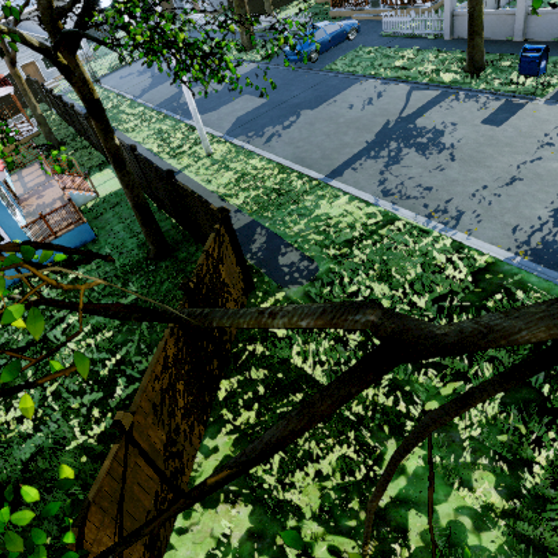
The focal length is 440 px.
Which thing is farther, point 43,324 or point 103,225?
point 103,225

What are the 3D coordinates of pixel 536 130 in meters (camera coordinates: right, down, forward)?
(7.58, -4.45, 14.34)

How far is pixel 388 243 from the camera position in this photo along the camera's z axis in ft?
39.3

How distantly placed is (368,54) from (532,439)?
2095 cm

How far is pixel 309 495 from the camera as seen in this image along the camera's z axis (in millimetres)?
7467

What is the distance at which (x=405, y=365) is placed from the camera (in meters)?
8.75

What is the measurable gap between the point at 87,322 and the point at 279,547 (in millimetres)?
8470

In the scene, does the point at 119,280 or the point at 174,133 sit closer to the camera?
the point at 119,280

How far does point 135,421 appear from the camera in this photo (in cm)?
637

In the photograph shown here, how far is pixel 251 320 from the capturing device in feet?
7.63

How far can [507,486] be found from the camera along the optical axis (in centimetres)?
712

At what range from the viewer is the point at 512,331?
2.29m

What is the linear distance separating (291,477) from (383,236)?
6875 millimetres

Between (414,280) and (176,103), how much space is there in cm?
2100

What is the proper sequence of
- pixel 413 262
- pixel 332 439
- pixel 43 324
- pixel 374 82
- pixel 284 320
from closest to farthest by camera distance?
pixel 43 324 → pixel 284 320 → pixel 332 439 → pixel 413 262 → pixel 374 82

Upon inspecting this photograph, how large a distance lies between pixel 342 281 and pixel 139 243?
730cm

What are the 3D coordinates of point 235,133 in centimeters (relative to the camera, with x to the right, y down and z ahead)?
(-213, -676, 2024)

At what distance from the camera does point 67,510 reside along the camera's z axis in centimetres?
318

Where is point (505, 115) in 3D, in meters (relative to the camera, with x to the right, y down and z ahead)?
(7.23, -5.33, 15.45)

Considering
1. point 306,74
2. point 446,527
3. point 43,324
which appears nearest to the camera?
point 43,324

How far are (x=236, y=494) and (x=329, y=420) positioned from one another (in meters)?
2.17

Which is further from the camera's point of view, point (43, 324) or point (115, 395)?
point (115, 395)

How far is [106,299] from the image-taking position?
41.4 feet
